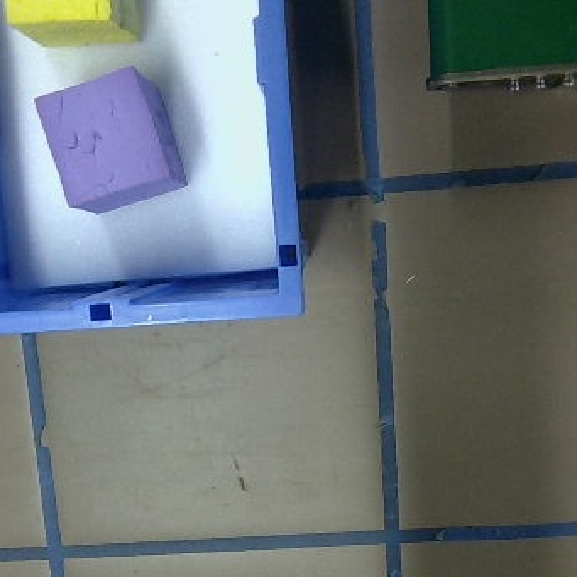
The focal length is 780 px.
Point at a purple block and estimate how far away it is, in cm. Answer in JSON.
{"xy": [105, 126], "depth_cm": 42.0}
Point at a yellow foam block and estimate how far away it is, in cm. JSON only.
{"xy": [63, 9], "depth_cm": 41.0}
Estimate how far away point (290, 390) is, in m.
0.533
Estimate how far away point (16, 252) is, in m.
0.493
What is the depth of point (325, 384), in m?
0.530
